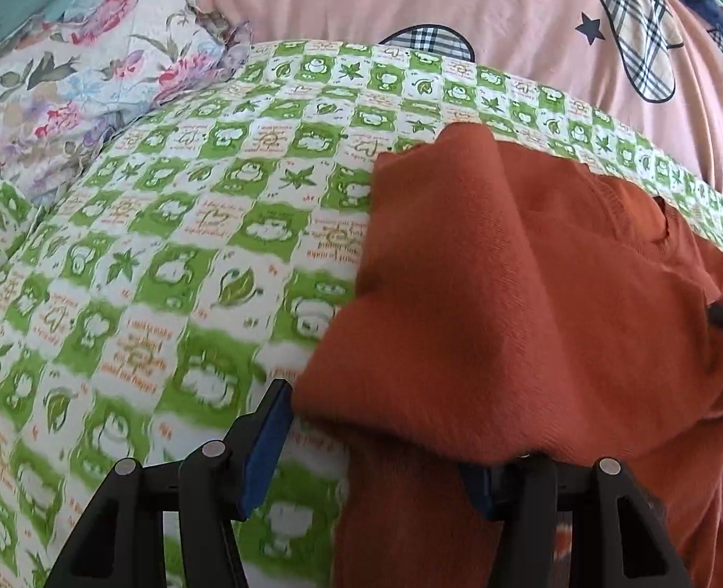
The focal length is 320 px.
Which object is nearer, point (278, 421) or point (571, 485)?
point (571, 485)

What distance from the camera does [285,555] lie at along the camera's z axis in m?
0.084

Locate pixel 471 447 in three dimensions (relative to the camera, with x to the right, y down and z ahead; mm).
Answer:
(29, 41, 76)

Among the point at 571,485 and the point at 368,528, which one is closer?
the point at 571,485

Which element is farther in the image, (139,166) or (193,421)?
(139,166)

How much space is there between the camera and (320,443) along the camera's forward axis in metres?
0.114

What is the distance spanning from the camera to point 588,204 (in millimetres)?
204

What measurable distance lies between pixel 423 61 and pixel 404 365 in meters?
0.363

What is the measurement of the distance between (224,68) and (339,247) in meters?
0.344

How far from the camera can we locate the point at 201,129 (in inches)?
9.50

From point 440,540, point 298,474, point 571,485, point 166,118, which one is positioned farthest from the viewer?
point 166,118

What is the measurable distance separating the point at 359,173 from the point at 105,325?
18.8 cm

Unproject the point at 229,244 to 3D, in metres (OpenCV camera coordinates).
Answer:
(-0.074, -0.028, 0.170)

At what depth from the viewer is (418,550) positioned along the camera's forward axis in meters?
0.081

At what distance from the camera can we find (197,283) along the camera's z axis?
0.496ft

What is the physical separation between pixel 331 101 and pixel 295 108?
3.6 centimetres

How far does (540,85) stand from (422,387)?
0.412m

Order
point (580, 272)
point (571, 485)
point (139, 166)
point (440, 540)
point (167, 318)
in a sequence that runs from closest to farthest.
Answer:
point (571, 485) < point (440, 540) < point (167, 318) < point (580, 272) < point (139, 166)

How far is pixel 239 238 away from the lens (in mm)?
173

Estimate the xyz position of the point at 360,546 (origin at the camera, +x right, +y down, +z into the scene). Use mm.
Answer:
(-1, 86, 86)

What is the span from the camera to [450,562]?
0.077m

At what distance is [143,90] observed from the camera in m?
0.241

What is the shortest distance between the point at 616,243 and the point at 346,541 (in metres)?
0.252
